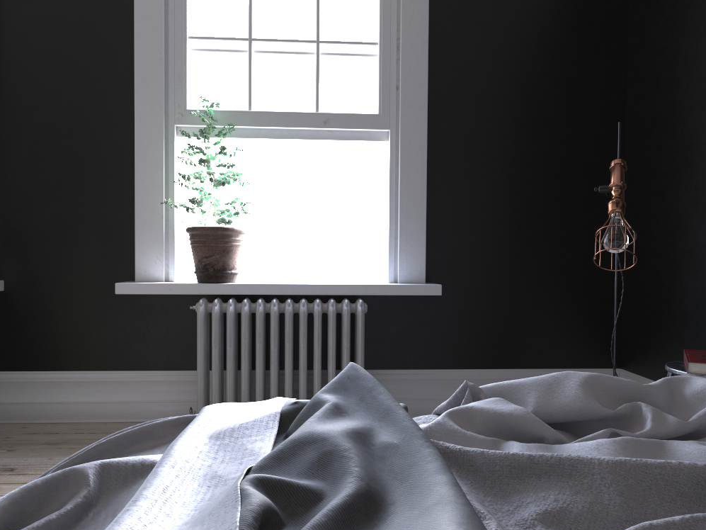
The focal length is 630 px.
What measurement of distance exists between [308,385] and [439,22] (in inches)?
100

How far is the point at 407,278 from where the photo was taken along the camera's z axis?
4.06m

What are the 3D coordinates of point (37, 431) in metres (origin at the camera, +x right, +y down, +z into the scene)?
(-1.92, 1.01, 3.83)

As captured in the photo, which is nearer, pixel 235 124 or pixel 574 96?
pixel 235 124

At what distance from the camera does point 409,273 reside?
13.3 ft

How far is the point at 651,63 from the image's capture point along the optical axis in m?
3.97

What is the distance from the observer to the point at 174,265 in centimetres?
398

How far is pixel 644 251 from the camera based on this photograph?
4027mm

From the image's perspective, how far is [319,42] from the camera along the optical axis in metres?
4.05

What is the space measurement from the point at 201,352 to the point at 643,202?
294 centimetres

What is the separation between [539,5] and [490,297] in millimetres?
1985

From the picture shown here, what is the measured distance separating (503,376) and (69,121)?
10.8ft

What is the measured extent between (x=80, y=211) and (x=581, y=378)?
3.51 metres

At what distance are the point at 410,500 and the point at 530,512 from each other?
0.68ft

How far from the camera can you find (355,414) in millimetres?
1309

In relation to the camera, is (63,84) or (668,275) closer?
(668,275)

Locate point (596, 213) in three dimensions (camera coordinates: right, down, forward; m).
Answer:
(1.66, -0.35, 4.28)

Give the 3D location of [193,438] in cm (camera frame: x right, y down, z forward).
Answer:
(-33, 36, 129)

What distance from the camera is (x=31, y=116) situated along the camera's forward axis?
4.02 m

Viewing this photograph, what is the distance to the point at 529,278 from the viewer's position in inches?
167

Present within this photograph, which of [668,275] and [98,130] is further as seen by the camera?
[98,130]
